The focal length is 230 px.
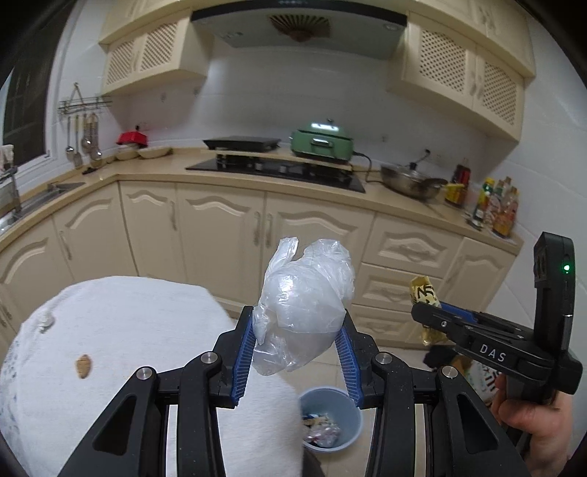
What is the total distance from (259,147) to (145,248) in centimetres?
81.7

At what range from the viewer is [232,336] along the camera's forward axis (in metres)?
0.10

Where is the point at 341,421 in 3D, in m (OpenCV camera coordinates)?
(0.179, 0.659, 0.764)

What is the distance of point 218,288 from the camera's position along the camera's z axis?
1.19m

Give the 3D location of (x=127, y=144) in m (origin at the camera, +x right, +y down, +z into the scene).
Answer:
(-1.167, -0.766, 1.206)

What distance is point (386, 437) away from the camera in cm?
4.6

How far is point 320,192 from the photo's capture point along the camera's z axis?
2.854 feet

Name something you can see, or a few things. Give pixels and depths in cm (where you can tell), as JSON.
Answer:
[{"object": "crumpled clear plastic bag", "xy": [305, 305]}, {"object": "green cooker", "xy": [323, 145], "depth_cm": 87.0}, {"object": "white-clothed table", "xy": [121, 330], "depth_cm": 28.3}, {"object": "wrapper", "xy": [426, 294]}, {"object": "steel wok", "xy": [413, 182], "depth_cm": 97.1}, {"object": "stove", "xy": [279, 171], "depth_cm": 97.6}]

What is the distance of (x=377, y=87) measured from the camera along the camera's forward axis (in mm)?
1067

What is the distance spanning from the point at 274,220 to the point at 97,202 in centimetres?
85.4

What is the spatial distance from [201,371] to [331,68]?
1.50 metres

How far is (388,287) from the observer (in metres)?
1.05

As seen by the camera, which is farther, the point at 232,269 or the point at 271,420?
the point at 232,269

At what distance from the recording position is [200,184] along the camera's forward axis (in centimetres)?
91.2

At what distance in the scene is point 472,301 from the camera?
3.407ft

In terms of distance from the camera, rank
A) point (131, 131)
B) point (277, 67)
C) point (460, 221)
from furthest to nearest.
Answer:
point (131, 131), point (277, 67), point (460, 221)

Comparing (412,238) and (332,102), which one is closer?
(412,238)

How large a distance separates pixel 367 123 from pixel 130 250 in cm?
153.7
